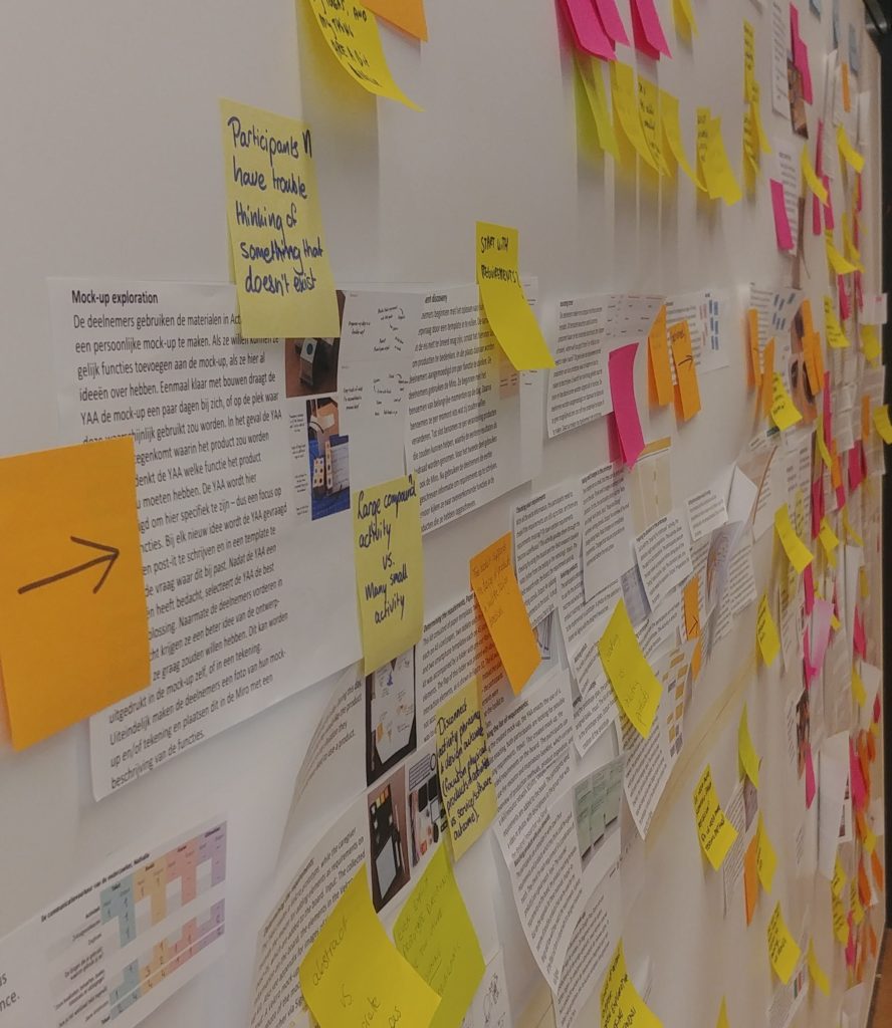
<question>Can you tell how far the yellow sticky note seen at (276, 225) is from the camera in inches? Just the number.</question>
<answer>21.5</answer>
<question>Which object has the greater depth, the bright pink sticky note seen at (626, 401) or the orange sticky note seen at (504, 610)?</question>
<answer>bright pink sticky note</answer>
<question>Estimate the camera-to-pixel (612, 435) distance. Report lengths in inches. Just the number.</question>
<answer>33.6</answer>
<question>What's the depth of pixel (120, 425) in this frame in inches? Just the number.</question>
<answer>19.5</answer>
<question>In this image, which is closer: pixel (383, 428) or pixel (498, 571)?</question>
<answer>pixel (383, 428)</answer>
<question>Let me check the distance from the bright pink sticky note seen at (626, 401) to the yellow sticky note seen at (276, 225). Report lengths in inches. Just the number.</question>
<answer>14.1</answer>
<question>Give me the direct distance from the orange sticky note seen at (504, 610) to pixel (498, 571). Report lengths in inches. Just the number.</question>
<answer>0.8</answer>
